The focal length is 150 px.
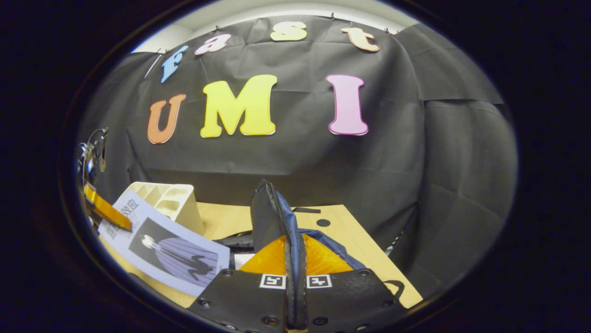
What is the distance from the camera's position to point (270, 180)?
636 mm

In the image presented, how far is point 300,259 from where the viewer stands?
95mm

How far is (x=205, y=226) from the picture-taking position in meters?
0.50

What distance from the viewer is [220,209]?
2.101ft

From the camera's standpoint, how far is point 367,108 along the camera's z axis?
50.5cm

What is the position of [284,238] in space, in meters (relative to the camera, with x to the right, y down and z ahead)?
(-0.008, 0.058, 0.126)

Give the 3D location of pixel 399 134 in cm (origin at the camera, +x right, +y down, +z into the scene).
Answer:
(48.4, -23.8, 53.5)

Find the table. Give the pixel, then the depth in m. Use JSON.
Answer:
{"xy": [364, 245], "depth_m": 0.431}

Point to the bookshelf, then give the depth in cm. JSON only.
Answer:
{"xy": [177, 203], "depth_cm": 35.4}

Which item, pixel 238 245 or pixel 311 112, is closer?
pixel 238 245

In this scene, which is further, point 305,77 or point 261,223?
point 305,77

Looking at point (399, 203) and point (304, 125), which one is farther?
point (399, 203)

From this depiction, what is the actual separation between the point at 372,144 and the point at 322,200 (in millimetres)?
365

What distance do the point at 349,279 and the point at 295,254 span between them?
0.05 meters

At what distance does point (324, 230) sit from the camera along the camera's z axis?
53.3 centimetres

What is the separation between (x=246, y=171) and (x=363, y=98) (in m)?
0.60

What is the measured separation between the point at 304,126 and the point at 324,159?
0.17 metres

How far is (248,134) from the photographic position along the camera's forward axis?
0.59m

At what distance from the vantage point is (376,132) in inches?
21.59

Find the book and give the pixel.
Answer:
[171, 249]
